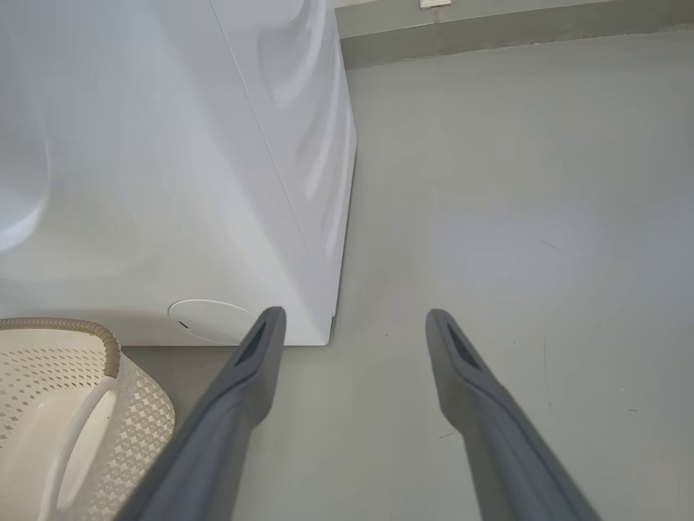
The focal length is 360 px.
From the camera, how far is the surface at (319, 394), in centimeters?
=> around 38.1 cm
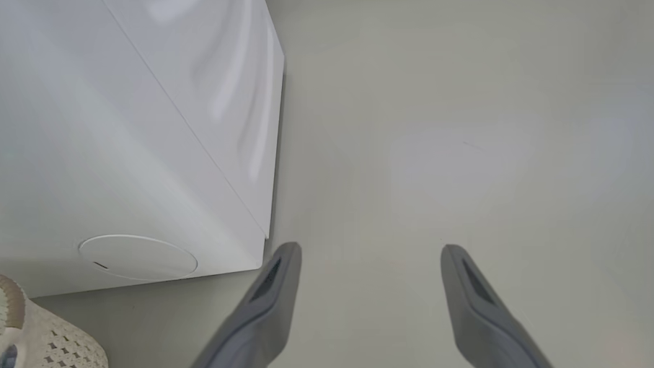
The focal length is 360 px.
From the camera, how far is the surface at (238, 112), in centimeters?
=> around 38.7 cm
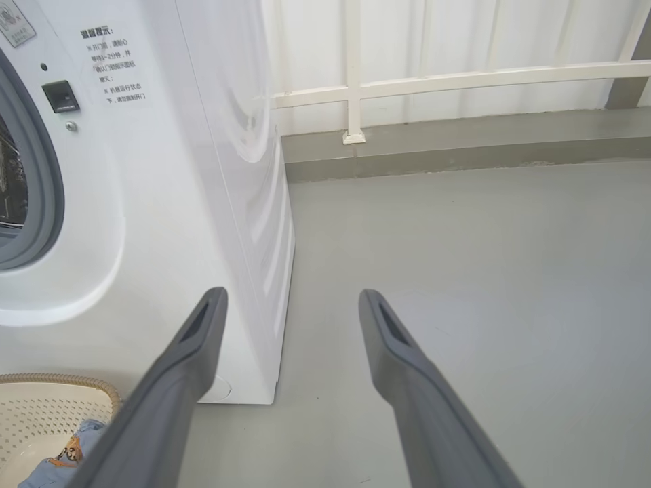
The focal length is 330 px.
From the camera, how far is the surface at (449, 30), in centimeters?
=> around 91.8 cm
